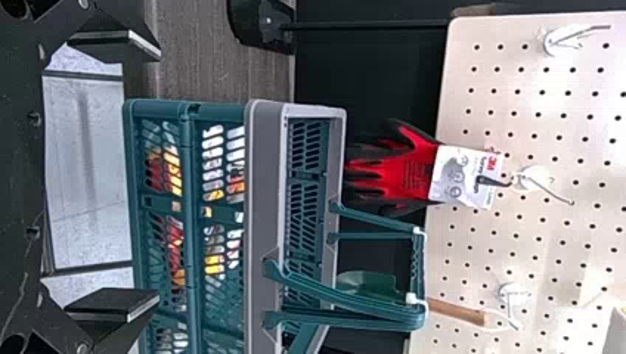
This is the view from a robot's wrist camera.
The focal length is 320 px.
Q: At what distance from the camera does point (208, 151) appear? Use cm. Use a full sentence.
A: From the viewpoint of this photo, point (208, 151) is 26.0 cm away.
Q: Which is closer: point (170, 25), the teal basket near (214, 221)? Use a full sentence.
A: Between point (170, 25) and the teal basket near (214, 221), the one that comes first in depth is the teal basket near (214, 221).
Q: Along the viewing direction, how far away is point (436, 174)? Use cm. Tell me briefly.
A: Point (436, 174) sits 42.9 cm from the camera.
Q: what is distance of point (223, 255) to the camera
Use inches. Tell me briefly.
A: Measured from the camera, point (223, 255) is 10.8 in away.
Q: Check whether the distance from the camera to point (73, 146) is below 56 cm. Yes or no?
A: no
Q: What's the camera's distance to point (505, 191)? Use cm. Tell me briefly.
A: The camera is separated from point (505, 191) by 45.9 cm.
